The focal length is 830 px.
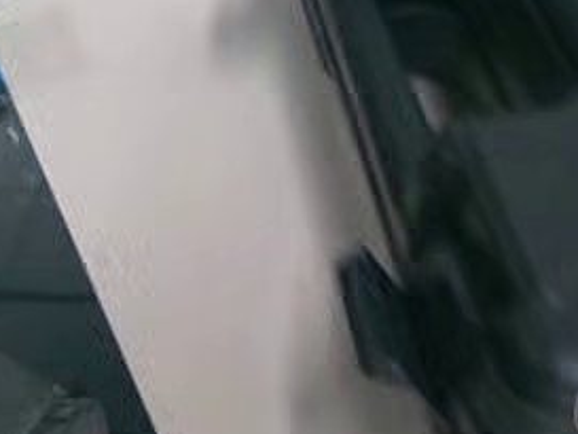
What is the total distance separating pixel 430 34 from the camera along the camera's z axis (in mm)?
247

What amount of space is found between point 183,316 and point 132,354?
17 millimetres

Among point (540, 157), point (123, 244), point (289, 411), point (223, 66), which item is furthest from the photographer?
point (223, 66)

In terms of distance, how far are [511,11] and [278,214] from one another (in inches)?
3.15

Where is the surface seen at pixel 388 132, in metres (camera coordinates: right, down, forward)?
(0.022, -0.018, 0.191)

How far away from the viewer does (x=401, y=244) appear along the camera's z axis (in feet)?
0.581

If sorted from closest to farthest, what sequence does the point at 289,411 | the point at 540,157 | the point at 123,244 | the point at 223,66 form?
1. the point at 540,157
2. the point at 289,411
3. the point at 123,244
4. the point at 223,66

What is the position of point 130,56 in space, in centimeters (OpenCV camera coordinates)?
(-5.4, -5.3, 29.2)

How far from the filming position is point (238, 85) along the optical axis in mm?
277

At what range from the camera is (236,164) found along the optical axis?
253mm

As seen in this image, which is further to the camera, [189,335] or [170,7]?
[170,7]

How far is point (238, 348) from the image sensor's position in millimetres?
210

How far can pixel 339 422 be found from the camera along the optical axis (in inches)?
7.63

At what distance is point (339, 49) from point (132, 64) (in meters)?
0.097

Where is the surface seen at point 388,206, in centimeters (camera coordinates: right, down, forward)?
(2.1, -0.2, 18.4)

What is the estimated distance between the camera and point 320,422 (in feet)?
0.638

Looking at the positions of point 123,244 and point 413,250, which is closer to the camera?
point 413,250

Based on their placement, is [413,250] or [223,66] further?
[223,66]

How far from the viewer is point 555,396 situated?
0.426 ft

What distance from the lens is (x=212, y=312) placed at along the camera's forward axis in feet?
0.715

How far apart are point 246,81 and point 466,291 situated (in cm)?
14.7

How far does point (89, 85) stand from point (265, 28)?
2.44 inches

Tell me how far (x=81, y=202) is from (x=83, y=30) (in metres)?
0.087
